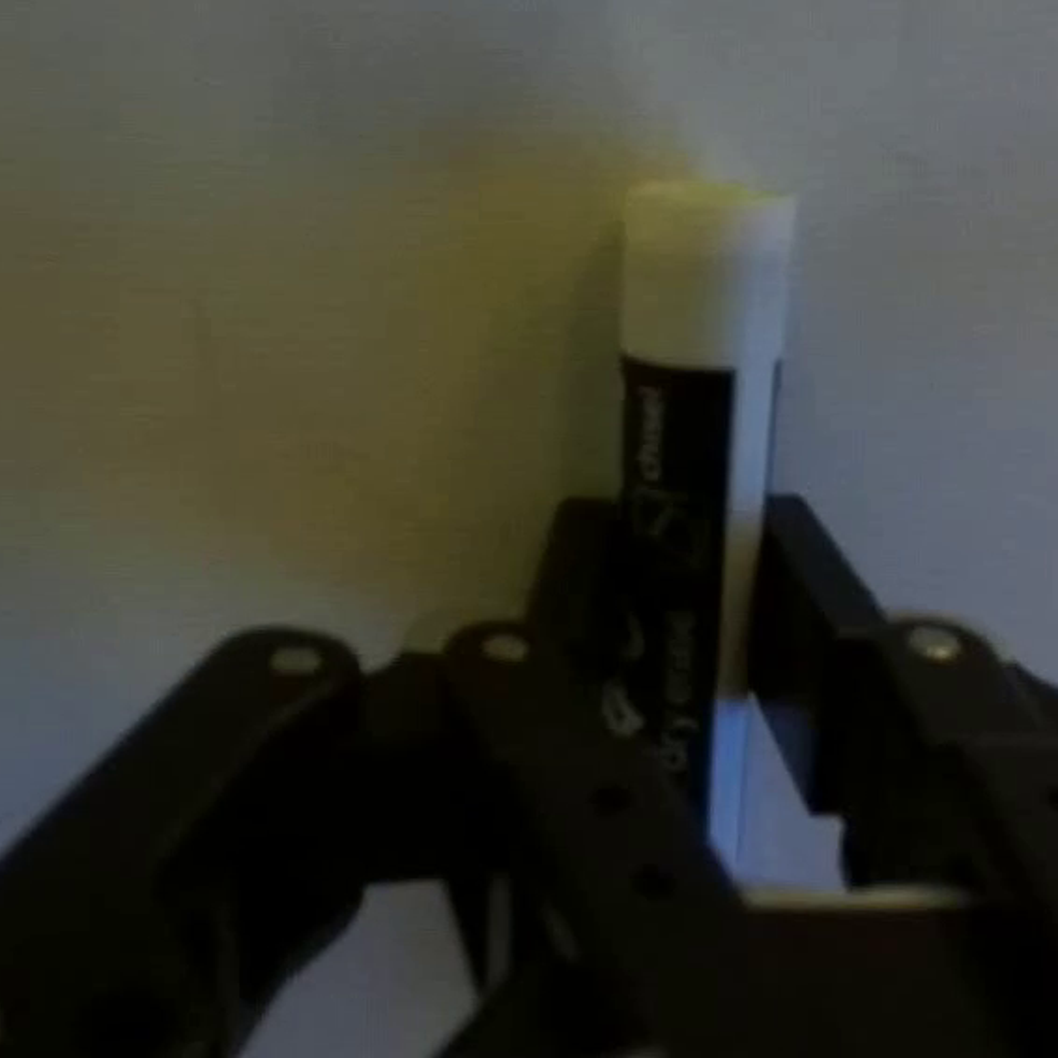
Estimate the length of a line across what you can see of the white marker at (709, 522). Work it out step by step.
True size ≈ 1.6 cm
Opposite edges: (622, 515), (761, 527)
Size in the image = √((761 - 622)² + (527 - 515)²) = 140 px
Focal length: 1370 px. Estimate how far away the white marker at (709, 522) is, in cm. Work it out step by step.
Depth = focal length · true size / size in the image = 1370 · 1.6 / 140 = 15.7 cm
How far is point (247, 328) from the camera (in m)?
0.158
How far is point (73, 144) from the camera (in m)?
0.150
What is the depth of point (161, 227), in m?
0.154
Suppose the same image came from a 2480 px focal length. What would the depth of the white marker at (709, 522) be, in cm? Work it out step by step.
Depth = focal length · true size / size in the image = 2480 · 1.6 / 140 = 28.3 cm
